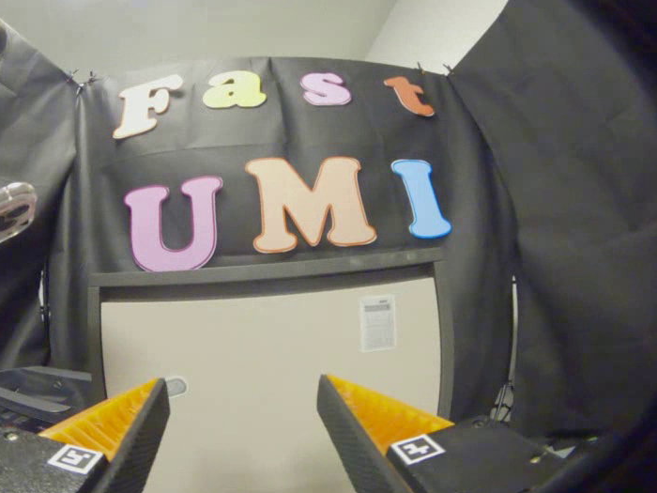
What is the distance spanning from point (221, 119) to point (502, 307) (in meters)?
1.059

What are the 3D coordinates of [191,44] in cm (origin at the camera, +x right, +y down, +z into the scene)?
(-79.4, -161.3, 151.2)

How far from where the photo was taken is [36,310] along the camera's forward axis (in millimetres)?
516

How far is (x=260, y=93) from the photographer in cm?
83.9

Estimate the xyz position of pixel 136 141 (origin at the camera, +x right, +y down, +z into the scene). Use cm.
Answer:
(-53.0, -36.1, 71.1)

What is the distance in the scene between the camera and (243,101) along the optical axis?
0.816 meters

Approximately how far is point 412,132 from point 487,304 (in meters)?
0.642

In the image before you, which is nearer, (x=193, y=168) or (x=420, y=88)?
(x=193, y=168)

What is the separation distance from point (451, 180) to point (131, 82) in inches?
45.38

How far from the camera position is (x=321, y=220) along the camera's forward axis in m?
0.745

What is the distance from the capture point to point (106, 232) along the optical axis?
61.4 cm

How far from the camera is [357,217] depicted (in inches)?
30.25

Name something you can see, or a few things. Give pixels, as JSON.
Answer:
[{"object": "black cloth wall", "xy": [574, 231]}, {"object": "small white sticker", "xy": [376, 323]}]

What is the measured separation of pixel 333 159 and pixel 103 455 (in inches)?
33.00

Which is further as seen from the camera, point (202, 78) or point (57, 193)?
point (202, 78)

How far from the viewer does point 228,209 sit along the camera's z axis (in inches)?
27.66

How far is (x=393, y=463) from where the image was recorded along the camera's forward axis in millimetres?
68

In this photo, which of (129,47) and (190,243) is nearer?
(190,243)
